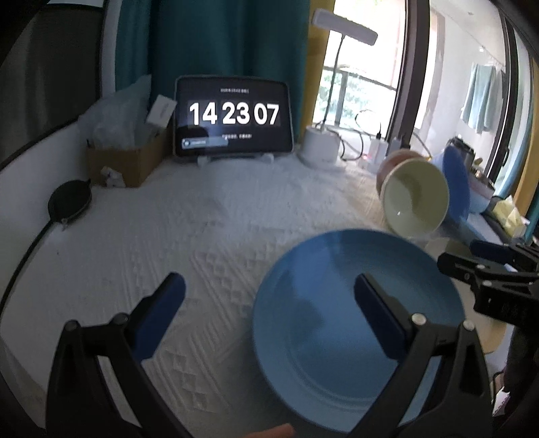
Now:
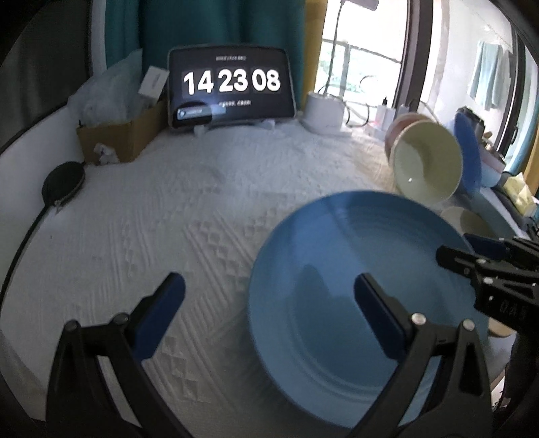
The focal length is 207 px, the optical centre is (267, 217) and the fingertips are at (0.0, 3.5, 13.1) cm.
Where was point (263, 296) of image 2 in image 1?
[265, 320]
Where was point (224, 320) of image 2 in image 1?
[229, 342]
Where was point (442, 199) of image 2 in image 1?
[429, 231]
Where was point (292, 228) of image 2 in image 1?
[293, 260]
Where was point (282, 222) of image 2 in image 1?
[282, 256]
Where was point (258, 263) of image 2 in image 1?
[261, 291]
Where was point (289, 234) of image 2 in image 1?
[289, 265]
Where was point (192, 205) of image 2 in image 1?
[198, 236]
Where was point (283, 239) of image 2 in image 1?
[283, 270]
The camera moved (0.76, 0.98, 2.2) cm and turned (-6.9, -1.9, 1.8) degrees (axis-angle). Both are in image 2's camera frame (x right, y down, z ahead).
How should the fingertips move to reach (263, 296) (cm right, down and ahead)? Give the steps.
Match in image 1: (265, 320)
Lens distortion: small
With the camera's turn undone = (265, 320) rotated by (6.9, 1.9, -1.8) degrees = (274, 290)
Disparity in x = 274 − 263 = 11 px
Pixels from centre = 274 − 267 = 7 px
Depth = (focal length × move right − pixels from centre × move ahead) ÷ disparity = (207 × 0.76 − 7 × 2.2) ÷ 11 = (157.32 − 15.4) ÷ 11 = 141.92 ÷ 11 = 12.9 cm
Right of the camera ≈ -0.3 cm
Down from the camera ≈ 5.2 cm
Offset = (right, down, depth) − fingertips = (-0.3, 5.2, 12.9) − (0.0, 3.5, 13.1) = (-0.3, 1.7, -0.2) cm
If I closed now, would that point be between the fingertips? maybe
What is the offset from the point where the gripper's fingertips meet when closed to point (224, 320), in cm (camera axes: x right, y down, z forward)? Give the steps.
Match in image 1: (229, 342)
Lens distortion: significant, but it mostly cancels in the depth
With the camera's turn undone = (229, 342) rotated by (6.9, 1.9, -1.8) degrees = (241, 311)
Disparity in x = 241 − 224 = 17 px
Pixels from centre = 241 − 267 = -26 px
Depth = (focal length × move right − pixels from centre × move ahead) ÷ disparity = (207 × 0.76 − (-26) × 2.2) ÷ 17 = (157.32 − (-57.2)) ÷ 17 = 214.52 ÷ 17 = 12.6 cm
Right of the camera ≈ -3.0 cm
Down from the camera ≈ 7.1 cm
Offset = (right, down, depth) − fingertips = (-3.0, 7.1, 12.6) − (0.0, 3.5, 13.1) = (-3.0, 3.6, -0.5) cm
If I closed now, would that point be between the fingertips? no
